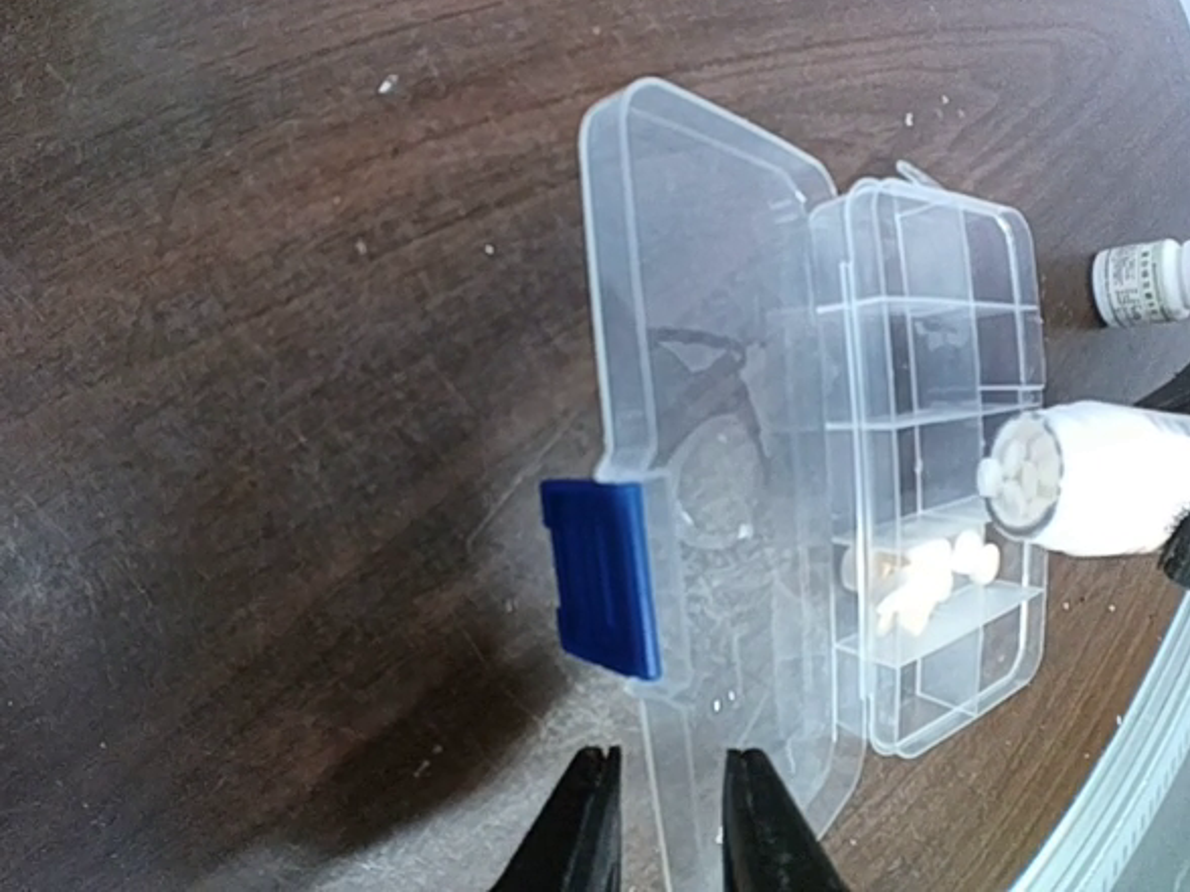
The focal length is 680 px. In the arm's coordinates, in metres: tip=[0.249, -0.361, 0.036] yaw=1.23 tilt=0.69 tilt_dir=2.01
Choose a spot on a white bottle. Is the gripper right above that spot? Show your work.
White bottle: at (1081, 478)
Where the gripper would land: (595, 720)
Offset right in the picture ≈ 0.073 m
Offset up in the picture ≈ 0.044 m
Picture right, in the arm's axes = (cos(yaw), sin(yaw)) = (cos(1.23), sin(1.23)) = (0.334, 0.942)
Picture up, in the arm's axes = (-sin(yaw), cos(yaw)) = (-0.942, 0.334)
Move = offset right × picture right + offset up × picture up = 0.073 × (0.334, 0.942) + 0.044 × (-0.942, 0.334) = (-0.017, 0.083) m
Target = tip + move = (0.249, -0.361) + (-0.017, 0.083) = (0.232, -0.278) m
Length of the move = √((-0.017)² + 0.083²) = 0.085 m
Lined up (within 0.02 m)? 0.085 ≥ 0.02, so no
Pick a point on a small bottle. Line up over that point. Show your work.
Small bottle: at (1166, 280)
Where the gripper would land: (595, 720)
Offset right in the picture ≈ 0.193 m
Offset up in the picture ≈ 0.109 m
Picture right, in the arm's axes = (cos(yaw), sin(yaw)) = (cos(1.23), sin(1.23)) = (0.334, 0.942)
Picture up, in the arm's axes = (-sin(yaw), cos(yaw)) = (-0.942, 0.334)
Move = offset right × picture right + offset up × picture up = 0.193 × (0.334, 0.942) + 0.109 × (-0.942, 0.334) = (-0.038, 0.218) m
Target = tip + move = (0.249, -0.361) + (-0.038, 0.218) = (0.211, -0.143) m
Length of the move = √((-0.038)² + 0.218²) = 0.221 m
Lined up already (within 0.02 m)? 0.221 ≥ 0.02, so no
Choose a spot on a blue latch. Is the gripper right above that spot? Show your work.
Blue latch: at (591, 518)
Where the gripper would land: (595, 720)
Offset right in the picture ≈ -0.014 m
Offset up in the picture ≈ 0.041 m
Picture right, in the arm's axes = (cos(yaw), sin(yaw)) = (cos(1.23), sin(1.23)) = (0.334, 0.942)
Picture up, in the arm's axes = (-sin(yaw), cos(yaw)) = (-0.942, 0.334)
Move = offset right × picture right + offset up × picture up = -0.014 × (0.334, 0.942) + 0.041 × (-0.942, 0.334) = (-0.043, 0.001) m
Target = tip + move = (0.249, -0.361) + (-0.043, 0.001) = (0.206, -0.360) m
Length of the move = √((-0.043)² + 0.001²) = 0.043 m
Lined up (within 0.02 m)? 0.043 ≥ 0.02, so no
